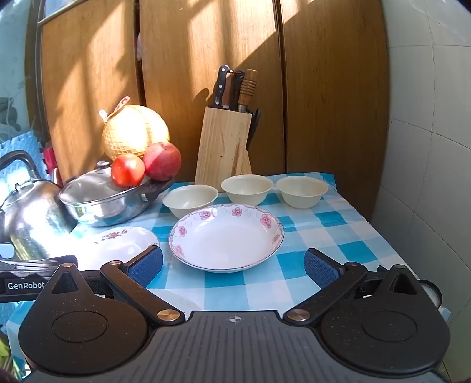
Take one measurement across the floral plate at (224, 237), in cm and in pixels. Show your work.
Real size ≈ 18.0 cm
Opposite edges: (169, 238), (283, 238)
Size in the image = 283 - 169 = 114 px
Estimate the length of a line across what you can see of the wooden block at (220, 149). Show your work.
Real size ≈ 11.0 cm
Opposite edges: (199, 146), (244, 153)
Size in the image = √((244 - 199)² + (153 - 146)²) = 46 px
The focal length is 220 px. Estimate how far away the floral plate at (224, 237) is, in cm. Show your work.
Depth = focal length · real size / size in the image = 220 · 18.0 / 114 = 34.7 cm
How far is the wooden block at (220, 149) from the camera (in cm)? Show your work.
Depth = focal length · real size / size in the image = 220 · 11.0 / 46 = 52.6 cm
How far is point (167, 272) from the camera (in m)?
0.31
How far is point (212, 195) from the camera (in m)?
0.47
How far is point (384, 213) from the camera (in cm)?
67.1
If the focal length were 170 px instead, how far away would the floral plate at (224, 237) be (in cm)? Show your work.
Depth = focal length · real size / size in the image = 170 · 18.0 / 114 = 26.8 cm
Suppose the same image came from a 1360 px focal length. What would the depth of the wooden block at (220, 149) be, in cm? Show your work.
Depth = focal length · real size / size in the image = 1360 · 11.0 / 46 = 325.2 cm
